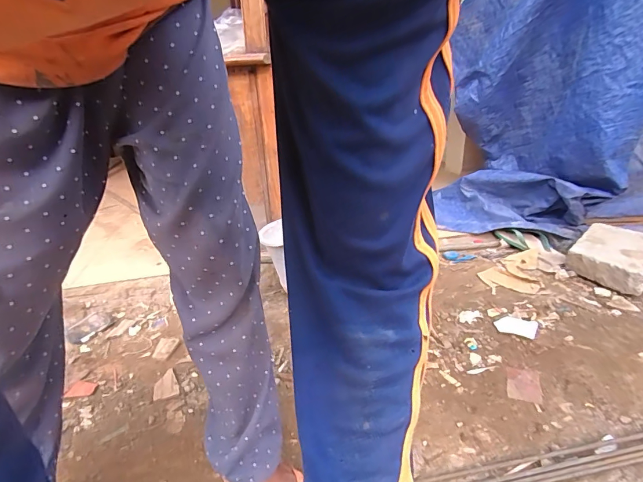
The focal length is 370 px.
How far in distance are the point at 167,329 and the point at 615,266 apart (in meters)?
1.306

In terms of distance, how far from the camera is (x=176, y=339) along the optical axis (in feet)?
3.327

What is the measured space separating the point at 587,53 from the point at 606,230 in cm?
57.6

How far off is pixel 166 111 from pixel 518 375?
34.82 inches

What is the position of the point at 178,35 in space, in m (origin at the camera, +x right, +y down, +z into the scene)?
(-0.162, -0.233, 0.423)

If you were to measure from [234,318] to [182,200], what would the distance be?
0.181 metres

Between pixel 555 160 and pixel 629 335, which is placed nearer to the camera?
pixel 629 335

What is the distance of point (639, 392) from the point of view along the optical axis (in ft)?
2.572

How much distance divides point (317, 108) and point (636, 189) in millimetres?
1769

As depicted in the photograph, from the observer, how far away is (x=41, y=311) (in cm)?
45.3

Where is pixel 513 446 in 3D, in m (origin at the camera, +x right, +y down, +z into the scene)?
(0.357, 0.383, 0.694)

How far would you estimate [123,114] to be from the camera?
1.479 feet

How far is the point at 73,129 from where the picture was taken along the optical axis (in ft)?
1.376

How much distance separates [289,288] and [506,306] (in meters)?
0.960

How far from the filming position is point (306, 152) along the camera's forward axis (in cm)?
23.2

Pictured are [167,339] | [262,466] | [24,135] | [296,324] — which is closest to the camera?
[296,324]

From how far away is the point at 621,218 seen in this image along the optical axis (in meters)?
1.512

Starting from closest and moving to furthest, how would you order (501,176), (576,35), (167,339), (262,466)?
(262,466) < (167,339) < (576,35) < (501,176)

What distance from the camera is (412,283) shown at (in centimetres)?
24.4

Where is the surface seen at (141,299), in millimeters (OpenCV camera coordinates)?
(-569, 184, 1181)

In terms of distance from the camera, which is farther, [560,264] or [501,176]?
[501,176]

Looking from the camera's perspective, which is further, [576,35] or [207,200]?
[576,35]

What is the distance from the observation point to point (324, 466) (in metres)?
0.255
